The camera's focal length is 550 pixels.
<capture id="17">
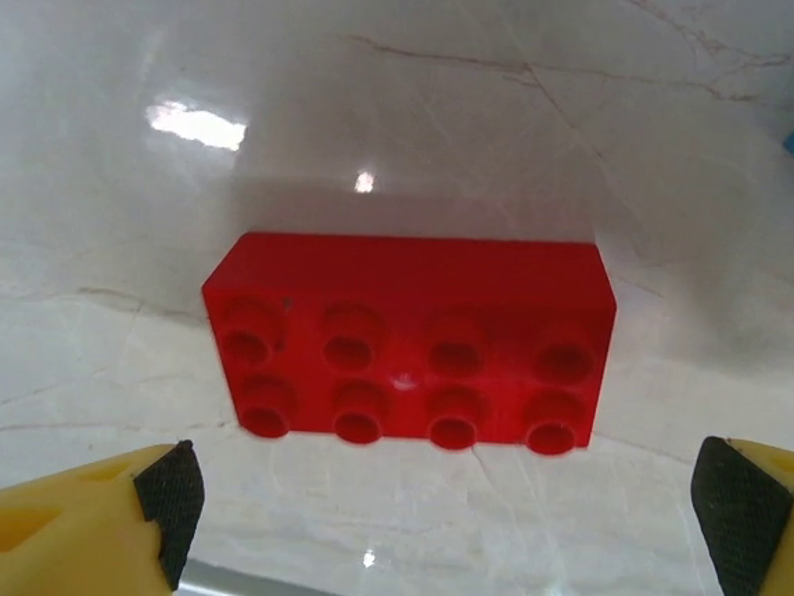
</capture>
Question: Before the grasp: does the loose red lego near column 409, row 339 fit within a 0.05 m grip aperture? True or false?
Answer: True

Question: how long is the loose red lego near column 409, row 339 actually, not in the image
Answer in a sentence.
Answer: In real life, the loose red lego near column 409, row 339 is about 0.061 m long.

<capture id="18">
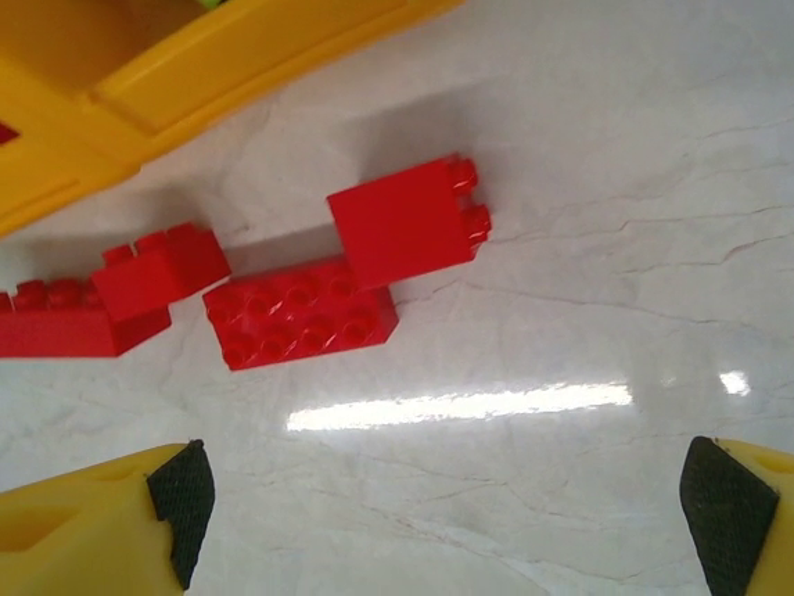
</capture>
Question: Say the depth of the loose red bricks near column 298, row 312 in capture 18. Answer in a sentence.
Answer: Looking through the camera, the loose red bricks near column 298, row 312 in capture 18 is about 0.191 m away.

